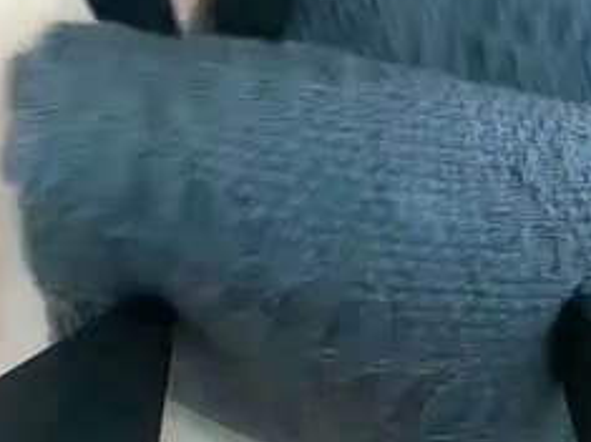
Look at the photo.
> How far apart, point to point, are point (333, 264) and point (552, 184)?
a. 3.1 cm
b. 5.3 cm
a
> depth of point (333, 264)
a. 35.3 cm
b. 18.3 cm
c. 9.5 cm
c
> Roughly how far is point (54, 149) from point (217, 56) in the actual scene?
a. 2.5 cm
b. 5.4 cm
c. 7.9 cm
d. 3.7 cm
a
